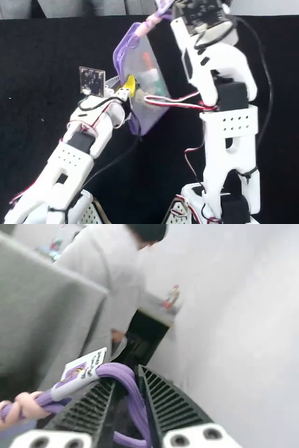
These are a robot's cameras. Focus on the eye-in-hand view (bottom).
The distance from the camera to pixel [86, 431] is eight centimetres.
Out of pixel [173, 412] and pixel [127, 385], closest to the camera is pixel [173, 412].
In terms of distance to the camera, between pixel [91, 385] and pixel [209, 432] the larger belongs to pixel [91, 385].
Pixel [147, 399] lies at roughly ten centimetres from the camera.
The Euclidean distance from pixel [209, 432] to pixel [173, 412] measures two centimetres.
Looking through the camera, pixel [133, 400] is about twelve centimetres away.
